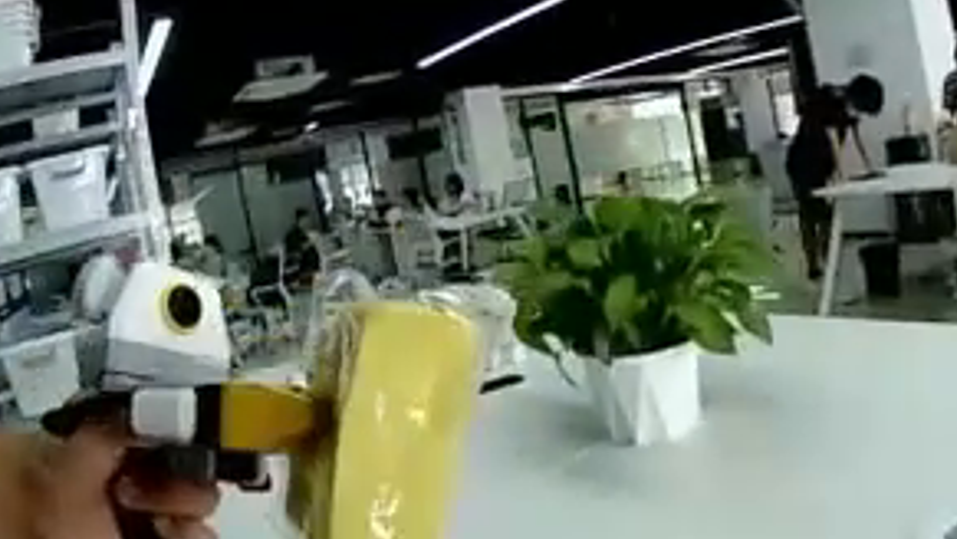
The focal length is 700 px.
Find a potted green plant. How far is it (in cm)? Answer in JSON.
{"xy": [633, 287], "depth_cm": 77.5}
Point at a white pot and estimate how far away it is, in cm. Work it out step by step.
Location: (646, 396)
Edges: (596, 407), (700, 388)
Size in the image = √((700 - 596)² + (407 - 388)²) = 106 px
Physical size ≈ 13.7 cm
Distance = focal length · physical size / size in the image = 700 · 13.7 / 106 = 90.5 cm
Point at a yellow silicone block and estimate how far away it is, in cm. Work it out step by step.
Location: (376, 478)
Edges: (330, 426), (459, 454)
Size in the image = √((459 - 330)² + (454 - 426)²) = 132 px
Physical size ≈ 4.1 cm
Distance = focal length · physical size / size in the image = 700 · 4.1 / 132 = 21.7 cm
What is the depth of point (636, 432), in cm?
88.4
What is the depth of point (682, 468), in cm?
80.7
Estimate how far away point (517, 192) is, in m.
5.671
